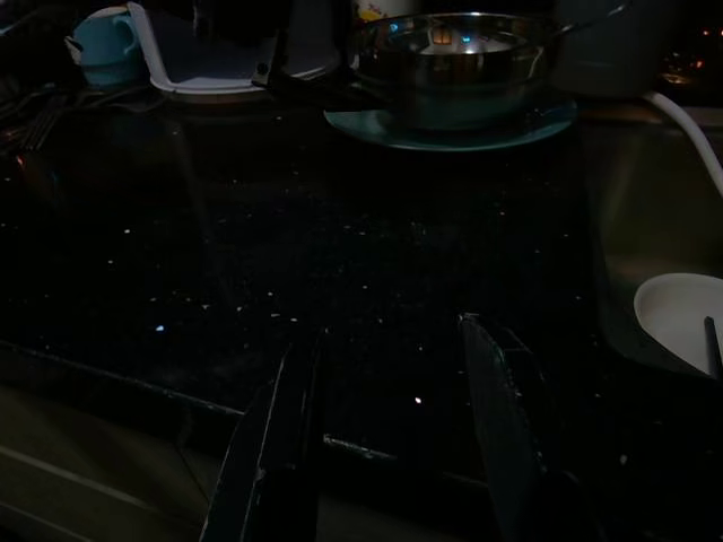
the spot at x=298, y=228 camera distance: 29.9 centimeters
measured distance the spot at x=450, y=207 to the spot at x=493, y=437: 24.4 centimeters
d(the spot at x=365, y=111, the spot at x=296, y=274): 20.7 centimeters
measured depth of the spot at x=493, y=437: 8.5 centimeters
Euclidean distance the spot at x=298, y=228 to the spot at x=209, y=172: 13.0 centimeters
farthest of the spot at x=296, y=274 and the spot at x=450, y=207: the spot at x=450, y=207
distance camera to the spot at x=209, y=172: 38.3 centimeters
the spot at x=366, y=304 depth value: 23.2 centimeters
